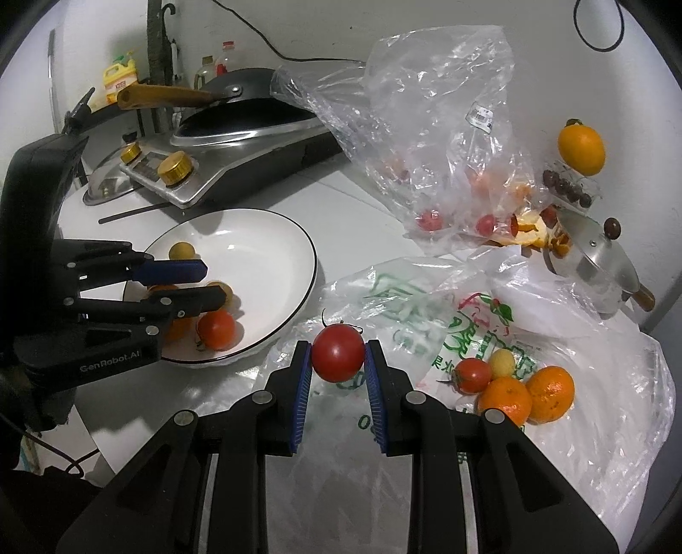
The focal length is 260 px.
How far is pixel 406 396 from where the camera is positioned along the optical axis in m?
0.076

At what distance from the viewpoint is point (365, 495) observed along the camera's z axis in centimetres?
11.6

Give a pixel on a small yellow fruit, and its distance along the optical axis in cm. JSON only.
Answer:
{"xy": [502, 362], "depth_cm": 15.8}

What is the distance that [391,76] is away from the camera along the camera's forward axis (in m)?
0.204

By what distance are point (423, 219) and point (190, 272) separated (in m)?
0.241

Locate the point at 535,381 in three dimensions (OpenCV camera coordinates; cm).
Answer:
(14.1, 7.3, 13.7)

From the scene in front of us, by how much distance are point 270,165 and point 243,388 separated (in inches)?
10.23

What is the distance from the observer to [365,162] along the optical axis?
1.078 ft

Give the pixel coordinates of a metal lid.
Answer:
(596, 255)

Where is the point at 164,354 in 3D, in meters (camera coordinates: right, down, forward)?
(-0.118, 0.052, 0.147)

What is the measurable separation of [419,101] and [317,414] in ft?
0.977

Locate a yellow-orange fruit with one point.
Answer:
[582, 147]

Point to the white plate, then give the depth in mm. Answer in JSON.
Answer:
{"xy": [277, 238], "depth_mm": 245}

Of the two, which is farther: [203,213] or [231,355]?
[203,213]

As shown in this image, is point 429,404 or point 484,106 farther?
point 484,106

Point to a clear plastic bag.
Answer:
(434,141)

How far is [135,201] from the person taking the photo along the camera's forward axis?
0.344 metres

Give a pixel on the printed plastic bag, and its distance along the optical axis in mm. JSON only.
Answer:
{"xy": [408, 323], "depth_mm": 201}

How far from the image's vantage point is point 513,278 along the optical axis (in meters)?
0.137

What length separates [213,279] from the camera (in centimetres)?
22.4

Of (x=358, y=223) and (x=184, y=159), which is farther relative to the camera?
(x=358, y=223)

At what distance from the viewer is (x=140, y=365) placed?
0.304ft

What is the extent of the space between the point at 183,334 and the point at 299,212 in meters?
0.203
